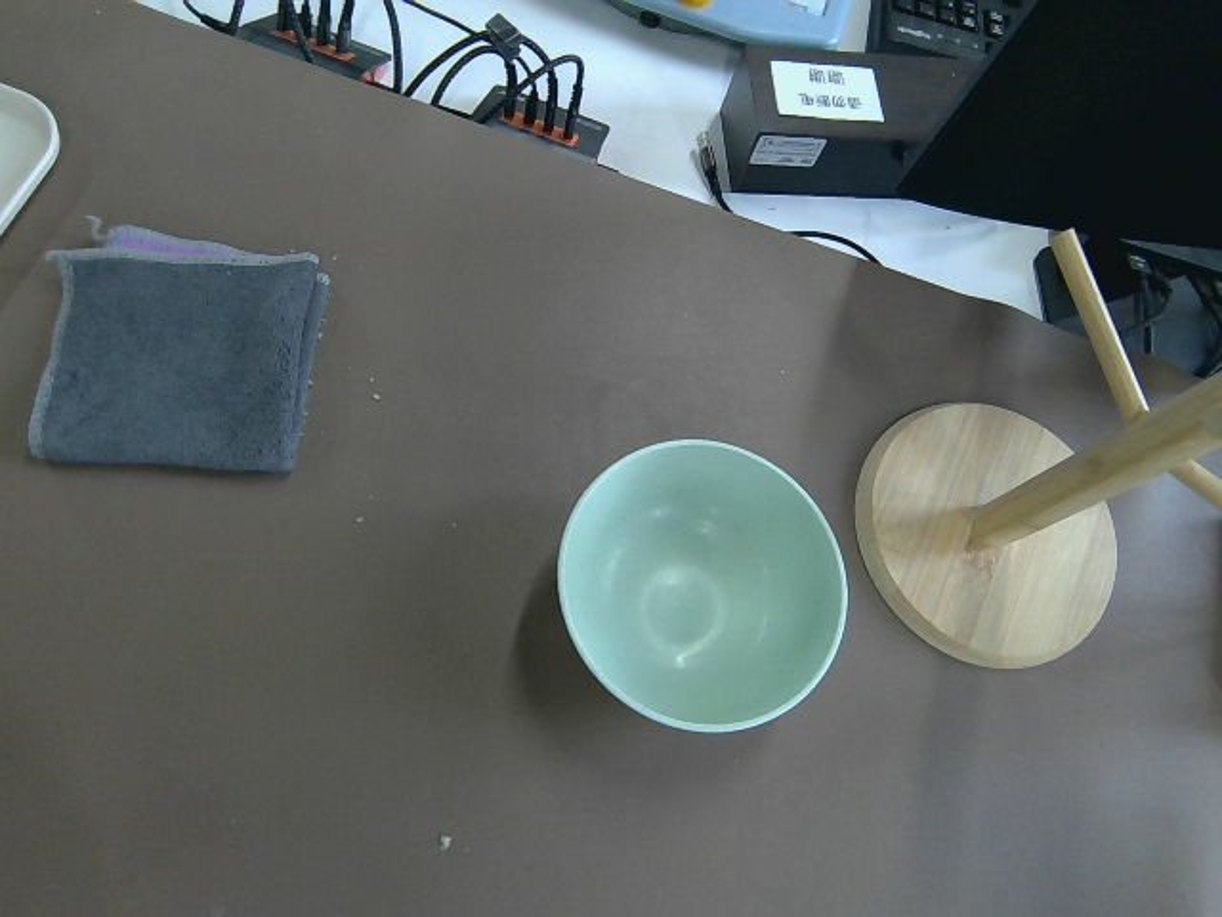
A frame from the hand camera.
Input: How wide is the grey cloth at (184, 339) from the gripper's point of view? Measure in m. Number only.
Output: 0.13
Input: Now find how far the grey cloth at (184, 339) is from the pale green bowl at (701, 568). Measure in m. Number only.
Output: 0.29
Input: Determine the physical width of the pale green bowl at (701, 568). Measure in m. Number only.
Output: 0.13
